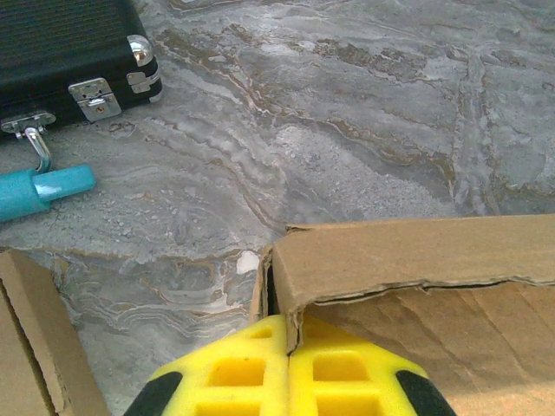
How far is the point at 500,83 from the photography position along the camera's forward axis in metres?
0.36

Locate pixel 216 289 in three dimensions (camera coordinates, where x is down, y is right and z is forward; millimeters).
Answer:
(59, -48, 251)

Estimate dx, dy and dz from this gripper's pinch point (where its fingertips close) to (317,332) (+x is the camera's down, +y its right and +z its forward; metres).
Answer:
(-0.006, 0.007, -0.014)

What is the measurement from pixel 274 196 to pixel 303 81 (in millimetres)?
127

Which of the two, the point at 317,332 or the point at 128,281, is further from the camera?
the point at 128,281

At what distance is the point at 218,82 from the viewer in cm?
32.1

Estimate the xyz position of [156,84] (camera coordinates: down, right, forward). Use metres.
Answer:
(-0.102, -0.103, 0.278)

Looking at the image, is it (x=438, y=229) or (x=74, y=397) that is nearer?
(x=438, y=229)

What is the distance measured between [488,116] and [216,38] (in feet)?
0.94

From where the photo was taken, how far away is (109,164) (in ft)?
0.91

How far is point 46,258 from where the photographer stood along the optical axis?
245mm

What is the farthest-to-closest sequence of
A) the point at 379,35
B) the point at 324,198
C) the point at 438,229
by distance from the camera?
the point at 379,35
the point at 324,198
the point at 438,229

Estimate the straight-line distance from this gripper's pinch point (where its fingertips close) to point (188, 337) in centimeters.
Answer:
16.7

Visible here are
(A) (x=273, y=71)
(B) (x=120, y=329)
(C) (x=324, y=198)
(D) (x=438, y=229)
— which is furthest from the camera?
(A) (x=273, y=71)

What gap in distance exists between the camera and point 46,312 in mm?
200

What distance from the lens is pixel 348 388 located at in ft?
0.19

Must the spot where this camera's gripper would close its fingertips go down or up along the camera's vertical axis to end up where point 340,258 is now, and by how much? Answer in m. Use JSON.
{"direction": "up", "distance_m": 0.021}

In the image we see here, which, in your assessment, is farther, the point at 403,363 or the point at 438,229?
the point at 438,229

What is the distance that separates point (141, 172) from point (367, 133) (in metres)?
0.20

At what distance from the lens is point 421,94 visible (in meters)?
0.34

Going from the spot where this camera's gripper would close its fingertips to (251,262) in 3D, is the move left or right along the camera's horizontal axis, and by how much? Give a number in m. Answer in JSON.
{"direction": "left", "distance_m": 0.024}

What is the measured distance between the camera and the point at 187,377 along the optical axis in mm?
62

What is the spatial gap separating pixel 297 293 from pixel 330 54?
1.092ft

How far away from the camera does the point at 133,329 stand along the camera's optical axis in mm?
234

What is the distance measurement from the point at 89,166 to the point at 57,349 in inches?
5.13

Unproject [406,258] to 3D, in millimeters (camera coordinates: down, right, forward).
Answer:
(14, 35, 95)

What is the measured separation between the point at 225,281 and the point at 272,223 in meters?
0.06
